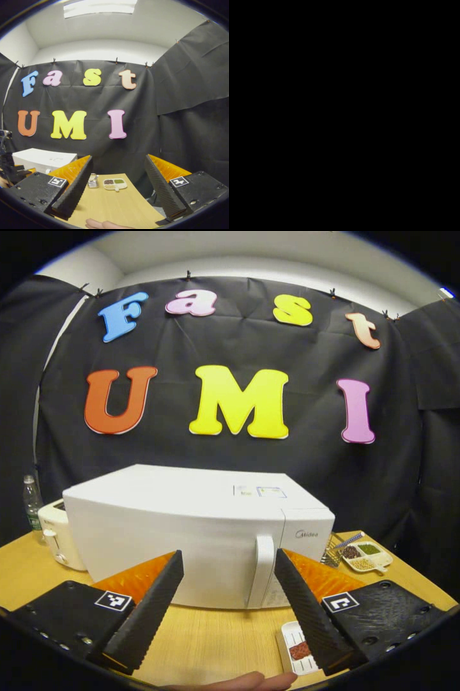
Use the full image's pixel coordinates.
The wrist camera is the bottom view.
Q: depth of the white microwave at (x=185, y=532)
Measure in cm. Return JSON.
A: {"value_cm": 22.1}
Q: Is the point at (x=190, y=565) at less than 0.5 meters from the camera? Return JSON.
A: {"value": true}
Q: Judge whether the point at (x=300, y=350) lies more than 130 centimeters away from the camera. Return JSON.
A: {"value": false}
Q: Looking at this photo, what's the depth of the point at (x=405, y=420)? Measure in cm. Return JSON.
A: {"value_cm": 61.9}
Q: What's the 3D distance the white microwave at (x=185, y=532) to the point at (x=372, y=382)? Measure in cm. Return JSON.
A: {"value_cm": 89.2}
